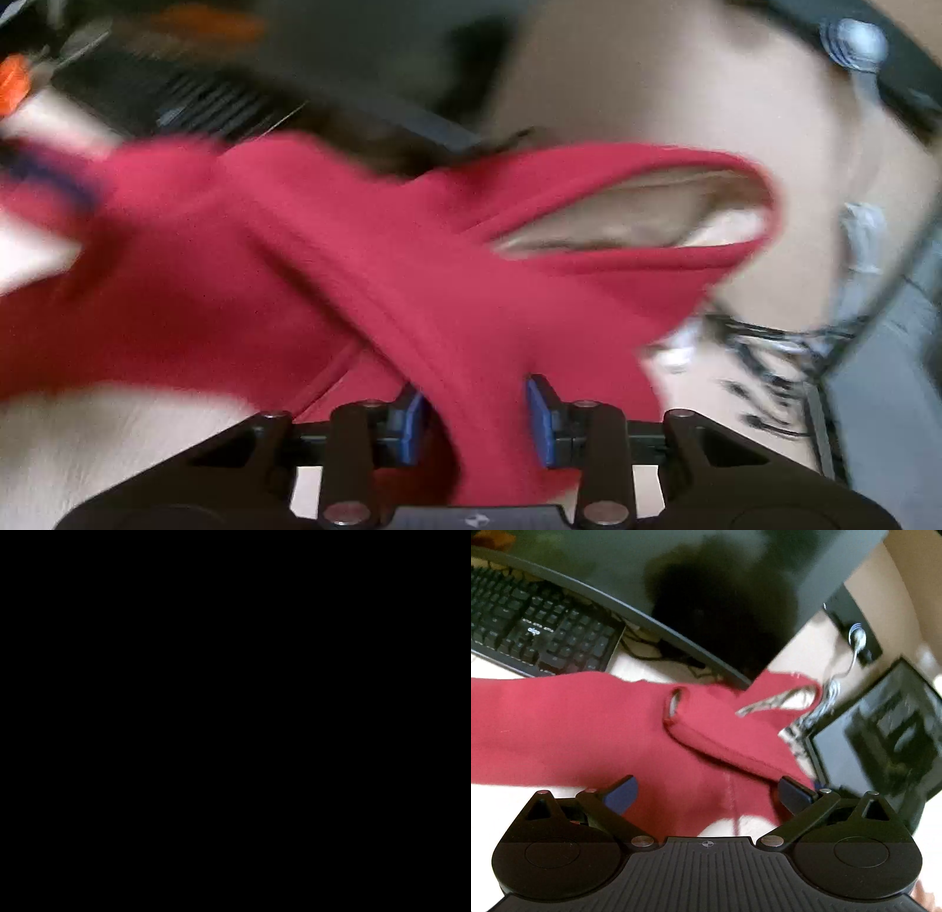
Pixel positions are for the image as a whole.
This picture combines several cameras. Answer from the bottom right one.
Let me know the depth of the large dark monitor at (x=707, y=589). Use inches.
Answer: ~8.5 in
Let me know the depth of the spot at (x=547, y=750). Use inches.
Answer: ~6.3 in
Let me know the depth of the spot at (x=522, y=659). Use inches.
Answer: ~6.2 in
